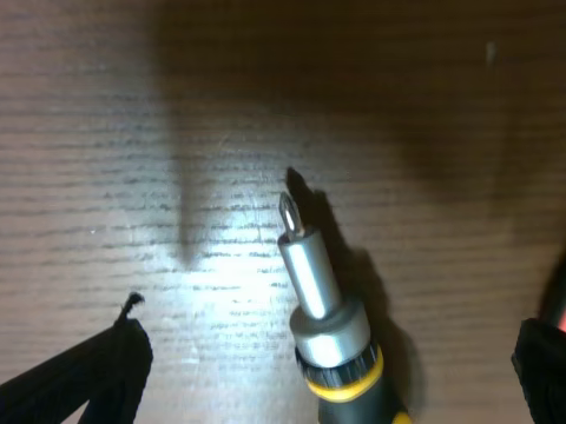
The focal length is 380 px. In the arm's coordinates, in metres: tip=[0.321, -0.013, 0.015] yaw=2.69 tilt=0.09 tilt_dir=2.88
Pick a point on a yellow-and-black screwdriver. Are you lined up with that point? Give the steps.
Yellow-and-black screwdriver: pixel (339, 353)
Where the gripper would land: (326, 332)
Error right in the image ~ 0.003 m
Error up in the image ~ -0.006 m
Image right, in the arm's axes = (cos(yaw), sin(yaw)) = (cos(2.69), sin(2.69)) = (-0.900, 0.436)
Image up, in the arm's axes = (-sin(yaw), cos(yaw)) = (-0.436, -0.900)
Move = error right * image right + error up * image up = 0.003 * (-0.900, 0.436) + (-0.006) * (-0.436, -0.900) = (0.000, 0.007) m
New position = tip + move = (0.321, -0.013) + (0.000, 0.007) = (0.321, -0.006) m
Length of the move = sqrt(0.000**2 + 0.007**2) = 0.007 m
Lined up (within 0.02 m)? 0.007 < 0.02, so yes
